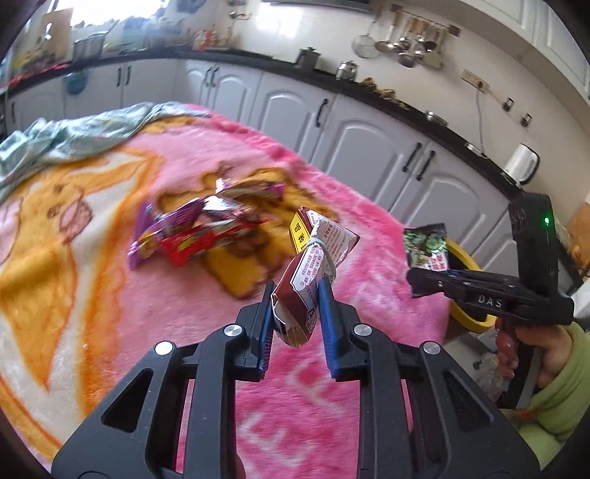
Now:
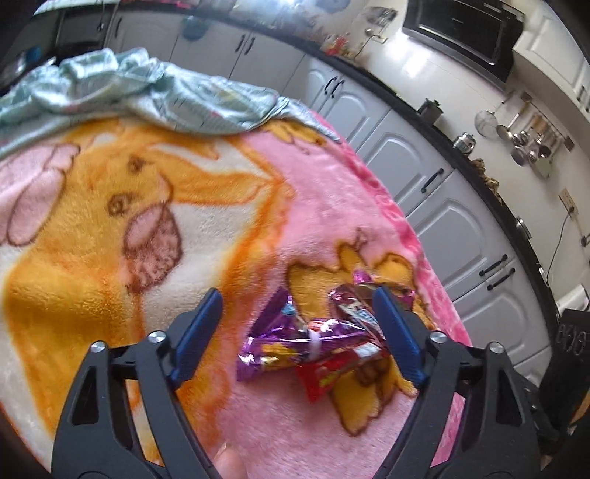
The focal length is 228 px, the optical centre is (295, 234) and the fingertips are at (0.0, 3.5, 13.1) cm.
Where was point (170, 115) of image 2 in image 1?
[72, 151]
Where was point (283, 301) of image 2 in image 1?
[154, 215]
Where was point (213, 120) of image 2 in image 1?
[100, 142]
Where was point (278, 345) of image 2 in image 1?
[145, 233]
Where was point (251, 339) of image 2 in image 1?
[133, 242]
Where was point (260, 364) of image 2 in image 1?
[137, 251]
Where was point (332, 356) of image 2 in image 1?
[185, 230]
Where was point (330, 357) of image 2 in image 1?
[183, 230]
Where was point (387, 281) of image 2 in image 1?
[245, 181]
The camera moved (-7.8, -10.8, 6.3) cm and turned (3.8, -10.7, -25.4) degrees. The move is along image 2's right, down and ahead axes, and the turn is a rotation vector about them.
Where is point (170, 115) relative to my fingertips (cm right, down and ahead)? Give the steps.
In image 1: (72, 151)
Lens distortion: too large to triangulate
Estimated depth ≈ 22.3 cm
Right of the camera ≈ -15.4 cm
Down from the camera ≈ -14.8 cm
From the fingertips = (right, down, depth) - fingertips = (-15.4, -14.8, 22.3) - (0.0, 3.5, 13.1) = (-15.4, -18.3, 9.2) cm
Would the fingertips close on that exact spot? no
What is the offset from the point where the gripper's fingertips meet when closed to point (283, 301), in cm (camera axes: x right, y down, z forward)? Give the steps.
In image 1: (154, 215)
Lens distortion: too large to triangulate
Estimated depth ≈ 14.4 cm
Right of the camera ≈ -0.7 cm
Down from the camera ≈ 4.4 cm
From the fingertips = (right, down, depth) - fingertips = (-0.7, 4.4, 14.4) - (0.0, 3.5, 13.1) = (-0.7, 0.9, 1.3) cm
Would the fingertips close on that exact spot? maybe
